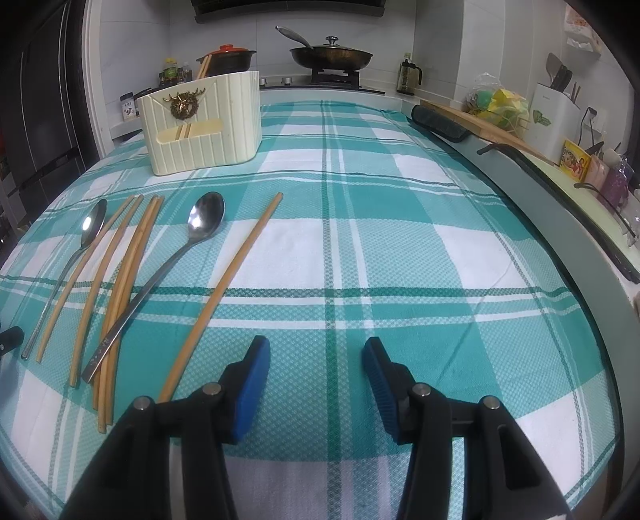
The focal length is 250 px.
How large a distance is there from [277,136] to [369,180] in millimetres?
219

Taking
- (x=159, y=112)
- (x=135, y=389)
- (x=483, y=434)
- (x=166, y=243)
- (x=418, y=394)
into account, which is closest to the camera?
(x=483, y=434)

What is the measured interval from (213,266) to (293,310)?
0.07 m

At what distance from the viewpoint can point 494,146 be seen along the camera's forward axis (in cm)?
24.9

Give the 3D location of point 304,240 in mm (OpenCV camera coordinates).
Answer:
(-9, -27, 181)

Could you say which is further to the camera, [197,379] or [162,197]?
[162,197]

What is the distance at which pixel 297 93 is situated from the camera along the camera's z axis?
56.5cm

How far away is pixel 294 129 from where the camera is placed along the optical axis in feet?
1.31

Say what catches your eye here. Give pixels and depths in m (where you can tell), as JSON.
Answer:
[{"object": "large steel spoon", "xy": [159, 275], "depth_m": 0.148}, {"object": "wok", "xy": [329, 55]}, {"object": "cream ribbed utensil holder", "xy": [201, 126], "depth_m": 0.236}, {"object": "smaller spoon", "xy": [72, 256]}]

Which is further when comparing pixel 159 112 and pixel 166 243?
pixel 159 112

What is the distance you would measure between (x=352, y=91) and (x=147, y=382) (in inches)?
32.56

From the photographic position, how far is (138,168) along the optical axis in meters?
0.30

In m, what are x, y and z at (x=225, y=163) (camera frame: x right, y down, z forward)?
(-0.118, -0.146, 0.280)

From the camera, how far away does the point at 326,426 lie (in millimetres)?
97

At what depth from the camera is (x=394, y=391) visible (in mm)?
75

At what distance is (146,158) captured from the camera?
0.34 m

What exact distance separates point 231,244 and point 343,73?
91.0cm

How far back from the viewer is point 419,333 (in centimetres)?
13.0
